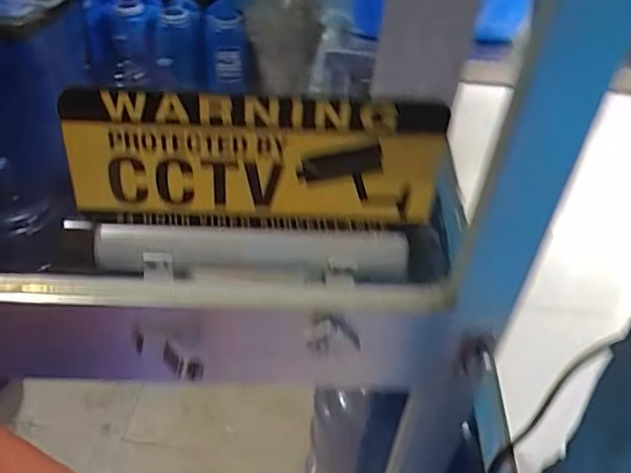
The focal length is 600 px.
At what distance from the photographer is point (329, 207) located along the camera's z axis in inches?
15.64

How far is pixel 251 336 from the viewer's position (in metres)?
0.450

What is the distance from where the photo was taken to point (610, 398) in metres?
0.323

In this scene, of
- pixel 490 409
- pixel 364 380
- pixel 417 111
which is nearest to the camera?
pixel 417 111

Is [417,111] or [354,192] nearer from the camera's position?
[417,111]

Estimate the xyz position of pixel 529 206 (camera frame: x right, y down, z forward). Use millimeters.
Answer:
(141, -20, 405)

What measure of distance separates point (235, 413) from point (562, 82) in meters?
1.388

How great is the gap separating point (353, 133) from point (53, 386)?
4.917ft

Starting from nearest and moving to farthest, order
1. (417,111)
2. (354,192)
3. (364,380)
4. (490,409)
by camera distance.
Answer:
1. (417,111)
2. (354,192)
3. (364,380)
4. (490,409)

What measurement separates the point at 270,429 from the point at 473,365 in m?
1.194

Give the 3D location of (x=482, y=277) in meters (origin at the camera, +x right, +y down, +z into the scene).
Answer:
(0.120, 0.030, 0.440)

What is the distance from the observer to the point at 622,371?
0.312 m

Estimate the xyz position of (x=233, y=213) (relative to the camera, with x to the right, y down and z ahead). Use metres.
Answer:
(-0.055, -0.015, 0.396)

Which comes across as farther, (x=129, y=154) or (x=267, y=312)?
(x=267, y=312)

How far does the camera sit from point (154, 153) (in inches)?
14.28

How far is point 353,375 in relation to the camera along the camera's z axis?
49.5 centimetres

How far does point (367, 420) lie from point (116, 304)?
2.668 feet

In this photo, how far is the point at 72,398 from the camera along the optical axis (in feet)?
5.160

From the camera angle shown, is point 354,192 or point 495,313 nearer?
point 354,192

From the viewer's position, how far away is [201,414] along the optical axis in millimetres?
1566

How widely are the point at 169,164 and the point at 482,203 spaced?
203 mm

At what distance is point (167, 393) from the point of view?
1.558 metres

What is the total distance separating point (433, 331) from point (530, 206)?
12.0 centimetres
